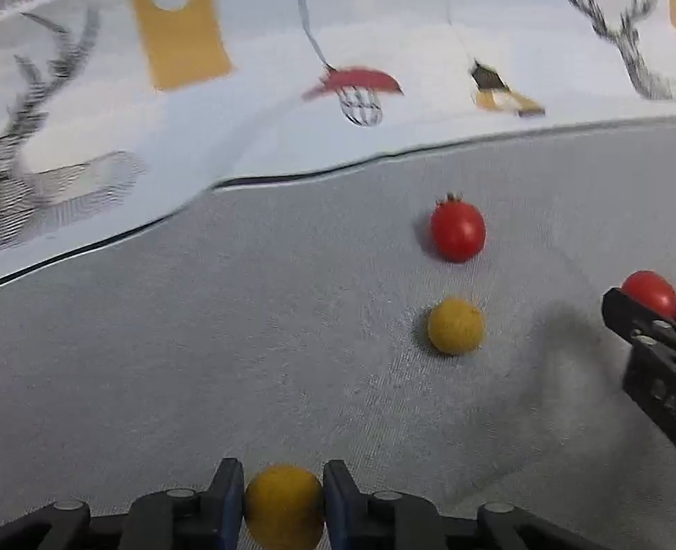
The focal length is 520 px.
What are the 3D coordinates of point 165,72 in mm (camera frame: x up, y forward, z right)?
(155, 346, -123)

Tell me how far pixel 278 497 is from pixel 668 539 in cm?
18.8

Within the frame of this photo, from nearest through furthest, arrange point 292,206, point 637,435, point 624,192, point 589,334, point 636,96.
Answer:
point 637,435 → point 589,334 → point 292,206 → point 624,192 → point 636,96

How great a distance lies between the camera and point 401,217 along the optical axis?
0.940ft

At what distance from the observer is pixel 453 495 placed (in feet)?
0.624

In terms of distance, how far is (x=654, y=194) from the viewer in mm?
336

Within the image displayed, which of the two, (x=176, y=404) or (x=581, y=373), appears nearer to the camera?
(x=176, y=404)

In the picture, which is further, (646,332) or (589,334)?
(589,334)

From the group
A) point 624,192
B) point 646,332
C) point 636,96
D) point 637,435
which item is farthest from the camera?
point 636,96

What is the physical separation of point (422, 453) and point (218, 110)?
256 millimetres

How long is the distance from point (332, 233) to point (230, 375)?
9.7cm

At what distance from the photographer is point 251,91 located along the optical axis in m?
0.346

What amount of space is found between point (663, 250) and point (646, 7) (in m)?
0.385

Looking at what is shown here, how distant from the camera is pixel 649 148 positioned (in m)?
0.379

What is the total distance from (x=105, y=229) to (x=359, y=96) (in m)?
0.194

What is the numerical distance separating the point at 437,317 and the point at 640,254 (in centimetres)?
16.5

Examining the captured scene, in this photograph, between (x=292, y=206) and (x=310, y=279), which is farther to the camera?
(x=292, y=206)

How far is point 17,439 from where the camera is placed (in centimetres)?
18.6

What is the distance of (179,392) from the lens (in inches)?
8.23

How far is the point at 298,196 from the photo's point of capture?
28.7 centimetres

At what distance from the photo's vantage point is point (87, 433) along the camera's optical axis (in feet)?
0.632

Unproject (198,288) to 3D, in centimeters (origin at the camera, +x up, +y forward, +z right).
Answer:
(-0.6, 24.3, -6.8)

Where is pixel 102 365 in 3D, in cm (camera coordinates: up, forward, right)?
(-3.9, 21.3, -10.7)
